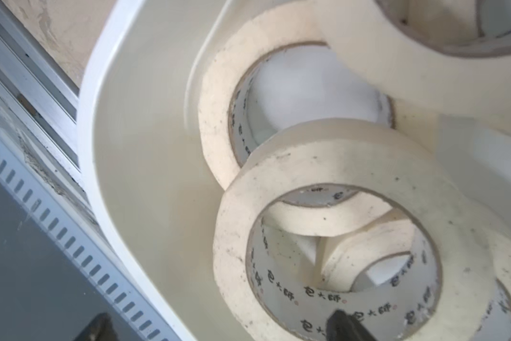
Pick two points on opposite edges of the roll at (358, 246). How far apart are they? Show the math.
True size ~ 10.7 cm
Endpoints: (213, 253), (484, 241)
Size in the image = sqrt((484 - 213)**2 + (253 - 241)**2) = 271 px
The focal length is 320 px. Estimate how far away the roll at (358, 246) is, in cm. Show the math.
Distance from the camera = focal length * true size / size in the image = 320 * 10.7 / 271 = 12.6 cm
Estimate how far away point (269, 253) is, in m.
0.179
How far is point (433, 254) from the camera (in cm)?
12.6
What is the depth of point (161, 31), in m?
0.137
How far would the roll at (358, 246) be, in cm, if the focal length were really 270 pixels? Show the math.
Distance from the camera = focal length * true size / size in the image = 270 * 10.7 / 271 = 10.7 cm
